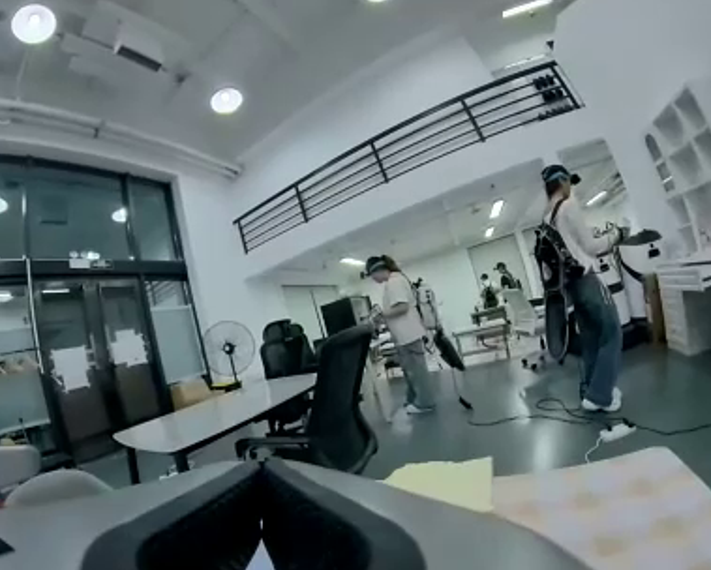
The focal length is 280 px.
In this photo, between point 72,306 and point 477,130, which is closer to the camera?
point 72,306

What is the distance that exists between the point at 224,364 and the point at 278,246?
7.580 feet

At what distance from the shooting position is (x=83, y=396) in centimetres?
220.1

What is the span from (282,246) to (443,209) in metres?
2.713

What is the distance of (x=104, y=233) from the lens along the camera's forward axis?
10.362 ft

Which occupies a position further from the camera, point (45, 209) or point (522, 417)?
point (45, 209)

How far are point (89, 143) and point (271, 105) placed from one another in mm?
3272

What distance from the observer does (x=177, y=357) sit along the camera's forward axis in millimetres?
3689

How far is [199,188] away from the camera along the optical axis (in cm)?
482.8

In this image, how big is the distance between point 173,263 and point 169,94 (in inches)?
118.34

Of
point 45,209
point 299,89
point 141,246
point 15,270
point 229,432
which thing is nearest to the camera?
point 229,432

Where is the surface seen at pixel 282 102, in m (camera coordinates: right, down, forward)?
(-1.167, -3.473, 4.862)

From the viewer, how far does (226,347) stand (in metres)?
3.522

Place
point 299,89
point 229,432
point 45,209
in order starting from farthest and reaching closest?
point 299,89 → point 45,209 → point 229,432

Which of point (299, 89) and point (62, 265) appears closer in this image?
point (62, 265)

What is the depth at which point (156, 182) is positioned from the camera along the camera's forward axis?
433.6cm

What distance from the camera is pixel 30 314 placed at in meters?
1.888

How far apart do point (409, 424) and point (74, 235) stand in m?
4.784

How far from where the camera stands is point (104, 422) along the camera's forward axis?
7.623 feet

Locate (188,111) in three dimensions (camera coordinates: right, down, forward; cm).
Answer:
(-281.8, -334.8, 429.8)

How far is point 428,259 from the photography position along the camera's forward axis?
7.007 m

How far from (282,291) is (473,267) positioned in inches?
170.07

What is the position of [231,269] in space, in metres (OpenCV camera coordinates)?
(-2.262, -0.338, 4.952)
